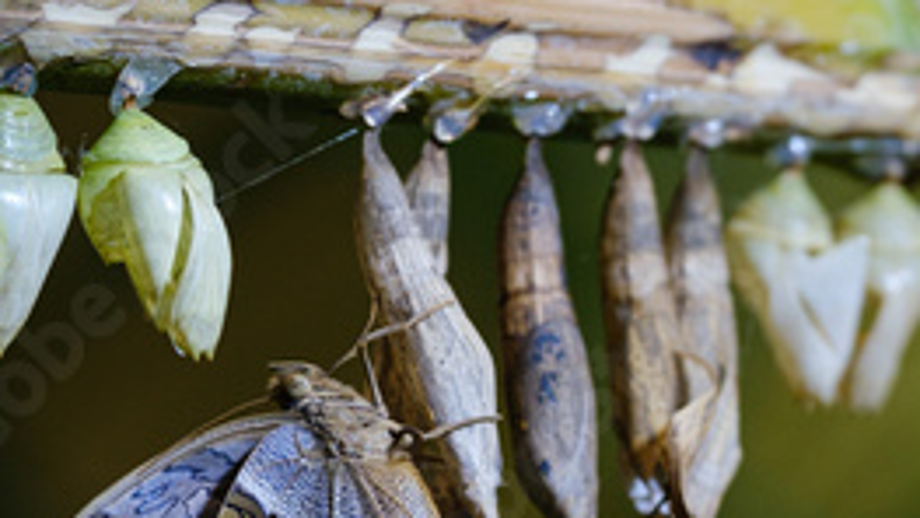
### Estimate the distance from the camera to the pale yellow chrysalis at (x=22, y=204). (Unit: inches) Tell me briefly.
Somewhere near 10 in.

### i need the depth for the dried cocoon casing at (x=547, y=372)
(Unit: inches) Tell me briefly.
Close to 11 in.

